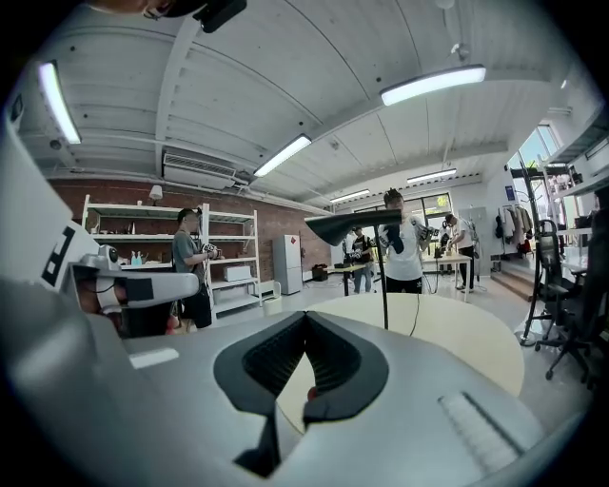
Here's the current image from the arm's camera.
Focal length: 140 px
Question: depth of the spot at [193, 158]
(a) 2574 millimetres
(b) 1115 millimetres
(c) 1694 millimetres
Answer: c

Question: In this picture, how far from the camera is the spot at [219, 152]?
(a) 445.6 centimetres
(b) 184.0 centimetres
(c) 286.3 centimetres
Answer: b

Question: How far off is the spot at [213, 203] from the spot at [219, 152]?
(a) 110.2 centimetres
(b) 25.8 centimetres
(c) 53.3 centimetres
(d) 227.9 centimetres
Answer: a

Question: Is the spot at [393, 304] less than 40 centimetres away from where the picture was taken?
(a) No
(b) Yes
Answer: a

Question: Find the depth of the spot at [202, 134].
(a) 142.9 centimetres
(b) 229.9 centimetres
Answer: a

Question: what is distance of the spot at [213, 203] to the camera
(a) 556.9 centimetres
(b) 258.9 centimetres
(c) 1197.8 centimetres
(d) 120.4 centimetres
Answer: b

